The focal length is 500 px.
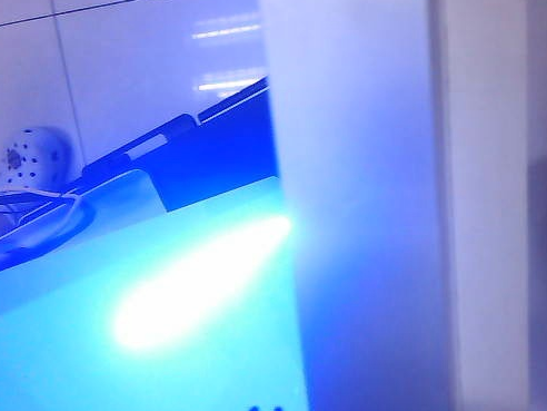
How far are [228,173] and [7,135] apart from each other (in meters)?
0.516

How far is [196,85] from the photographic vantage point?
85.9 cm

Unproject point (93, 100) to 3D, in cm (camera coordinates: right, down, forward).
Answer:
(-31.8, -18.6, 93.6)

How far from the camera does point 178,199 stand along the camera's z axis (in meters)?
0.781

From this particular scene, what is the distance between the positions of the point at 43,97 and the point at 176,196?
378 mm

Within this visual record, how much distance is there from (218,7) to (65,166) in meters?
0.418

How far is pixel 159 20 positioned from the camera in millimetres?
860

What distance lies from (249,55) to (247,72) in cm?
2.8

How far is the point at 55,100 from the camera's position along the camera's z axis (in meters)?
0.964

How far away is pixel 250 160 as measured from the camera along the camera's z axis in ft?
2.428

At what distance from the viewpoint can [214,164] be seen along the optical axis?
76.0cm

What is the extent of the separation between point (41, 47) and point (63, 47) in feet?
0.156

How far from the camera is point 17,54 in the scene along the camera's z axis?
971 mm

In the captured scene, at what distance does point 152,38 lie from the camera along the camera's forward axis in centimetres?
87.1

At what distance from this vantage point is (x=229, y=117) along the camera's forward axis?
74.6 cm

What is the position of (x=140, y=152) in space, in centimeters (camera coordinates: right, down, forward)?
(-20.3, -8.2, 79.7)

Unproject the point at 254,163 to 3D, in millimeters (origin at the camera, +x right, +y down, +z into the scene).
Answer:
(-28, -61, 739)
